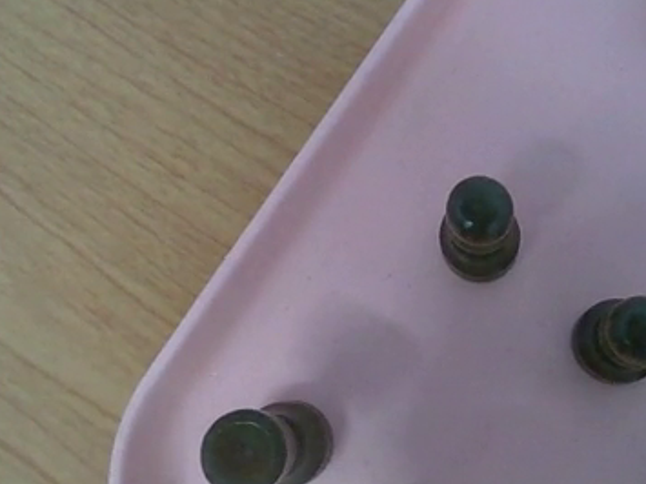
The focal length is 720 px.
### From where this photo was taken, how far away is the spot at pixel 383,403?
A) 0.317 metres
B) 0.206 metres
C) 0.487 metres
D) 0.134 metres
D

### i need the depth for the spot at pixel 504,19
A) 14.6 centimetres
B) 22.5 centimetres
A

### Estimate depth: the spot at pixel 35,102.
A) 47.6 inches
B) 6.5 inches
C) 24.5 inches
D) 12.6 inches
B

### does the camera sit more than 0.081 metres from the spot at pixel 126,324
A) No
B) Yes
B

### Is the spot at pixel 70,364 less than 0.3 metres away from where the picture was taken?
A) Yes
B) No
A

